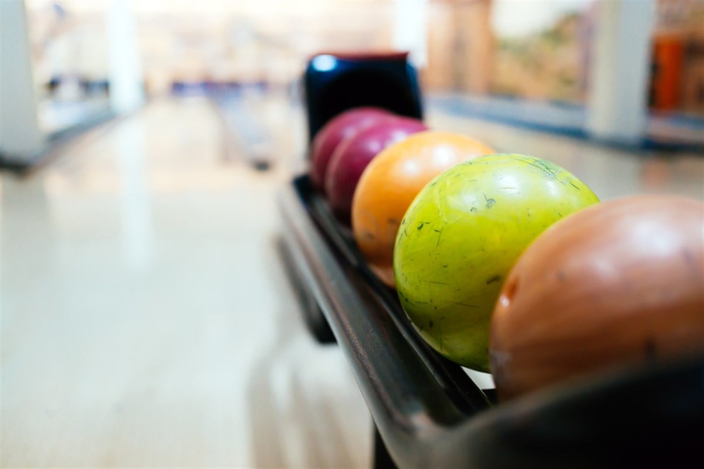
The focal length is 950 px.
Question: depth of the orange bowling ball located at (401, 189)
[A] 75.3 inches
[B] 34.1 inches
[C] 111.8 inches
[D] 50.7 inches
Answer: D

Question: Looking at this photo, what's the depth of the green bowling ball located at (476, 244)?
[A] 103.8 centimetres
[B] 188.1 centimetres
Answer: A

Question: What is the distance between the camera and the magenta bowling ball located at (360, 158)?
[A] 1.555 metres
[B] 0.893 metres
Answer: A

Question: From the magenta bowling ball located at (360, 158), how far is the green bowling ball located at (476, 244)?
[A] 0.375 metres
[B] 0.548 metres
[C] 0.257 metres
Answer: B

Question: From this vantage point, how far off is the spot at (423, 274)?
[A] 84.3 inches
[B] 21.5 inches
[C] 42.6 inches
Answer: C

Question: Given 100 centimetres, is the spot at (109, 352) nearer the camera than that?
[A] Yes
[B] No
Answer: B

